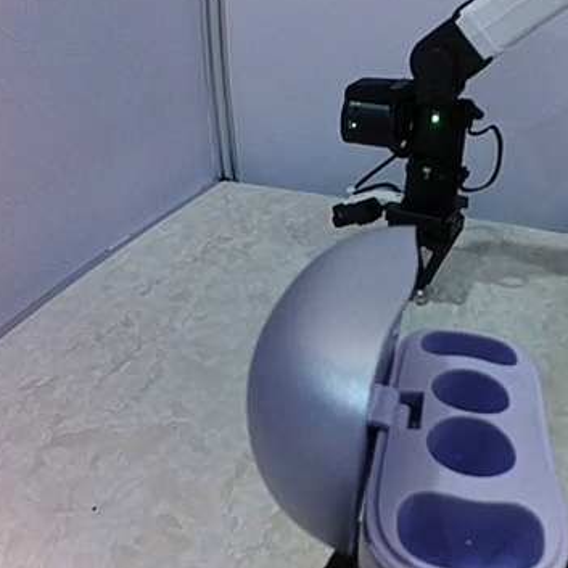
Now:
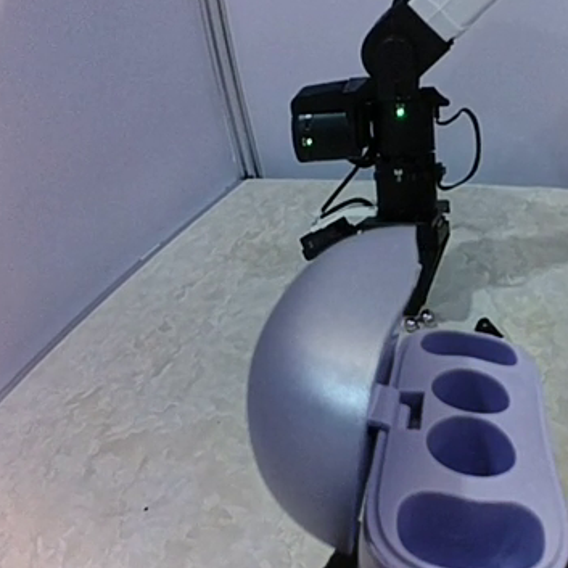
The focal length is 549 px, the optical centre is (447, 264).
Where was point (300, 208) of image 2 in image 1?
[274, 218]
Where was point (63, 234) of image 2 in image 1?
[35, 214]
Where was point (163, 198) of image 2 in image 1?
[138, 190]
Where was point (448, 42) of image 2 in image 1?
moved
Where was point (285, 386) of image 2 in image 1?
moved
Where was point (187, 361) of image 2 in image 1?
[147, 361]
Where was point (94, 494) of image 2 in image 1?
[41, 487]
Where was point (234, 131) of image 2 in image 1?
[216, 130]
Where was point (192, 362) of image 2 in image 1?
[152, 363]
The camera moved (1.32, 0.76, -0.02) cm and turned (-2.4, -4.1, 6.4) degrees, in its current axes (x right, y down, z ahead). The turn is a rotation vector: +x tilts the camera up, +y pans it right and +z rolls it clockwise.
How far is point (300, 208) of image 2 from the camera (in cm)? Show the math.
Same point in image 1: (274, 218)
Lens distortion: too large to triangulate
Estimated depth ~ 78.0 cm
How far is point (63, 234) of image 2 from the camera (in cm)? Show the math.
Same point in image 1: (35, 214)
Lens distortion: too large to triangulate
Estimated depth ~ 58.7 cm
